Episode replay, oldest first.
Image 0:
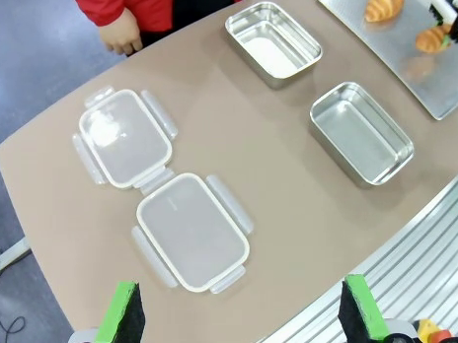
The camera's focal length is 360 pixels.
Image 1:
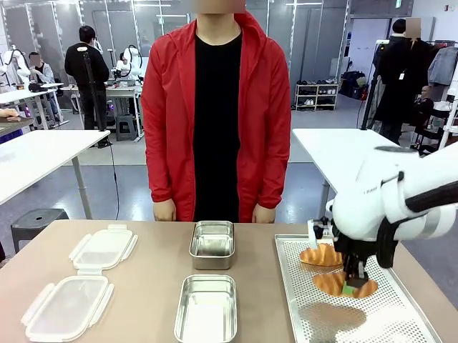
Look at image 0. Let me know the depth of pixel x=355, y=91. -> I'd say 63.0 centimeters.
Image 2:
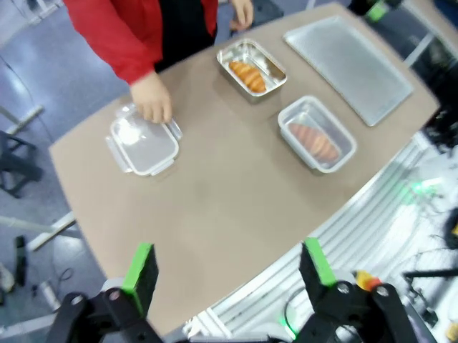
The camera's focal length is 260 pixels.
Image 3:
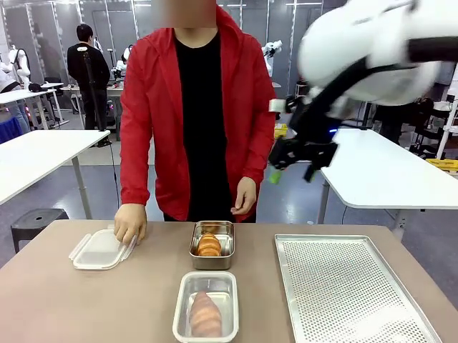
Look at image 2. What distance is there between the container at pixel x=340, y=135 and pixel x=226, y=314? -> Straight line: 56.4 centimeters.
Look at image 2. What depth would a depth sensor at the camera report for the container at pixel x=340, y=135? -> That's 61.3 centimeters.
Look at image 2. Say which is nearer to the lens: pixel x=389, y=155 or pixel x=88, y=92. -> Closer: pixel x=389, y=155
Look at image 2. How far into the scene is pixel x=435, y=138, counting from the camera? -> 158.8 centimeters or so.
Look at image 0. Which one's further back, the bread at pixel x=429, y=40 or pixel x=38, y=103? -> Pixel x=38, y=103 is further away.
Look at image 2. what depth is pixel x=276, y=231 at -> Estimated at 58.4 centimeters.
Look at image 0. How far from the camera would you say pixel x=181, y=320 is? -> It's roughly 54.3 centimeters from the lens.
